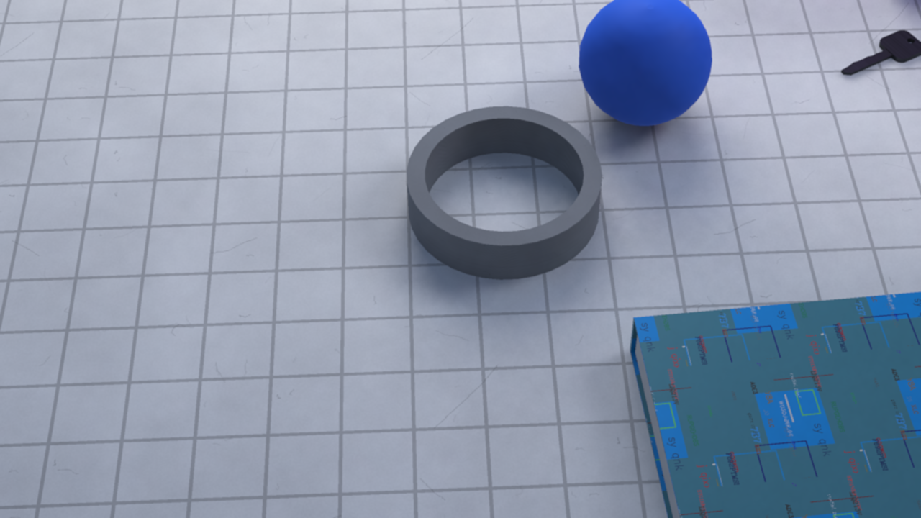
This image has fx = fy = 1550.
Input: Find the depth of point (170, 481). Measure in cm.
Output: ~65.4 centimeters
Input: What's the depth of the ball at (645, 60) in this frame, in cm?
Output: ~74.6 centimeters
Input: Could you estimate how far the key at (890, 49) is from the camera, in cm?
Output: ~82.8 centimeters
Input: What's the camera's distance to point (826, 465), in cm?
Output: ~62.7 centimeters
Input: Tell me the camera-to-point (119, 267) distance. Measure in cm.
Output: ~73.5 centimeters
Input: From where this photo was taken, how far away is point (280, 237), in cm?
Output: ~74.6 centimeters
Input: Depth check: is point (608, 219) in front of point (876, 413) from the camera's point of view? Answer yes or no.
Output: no
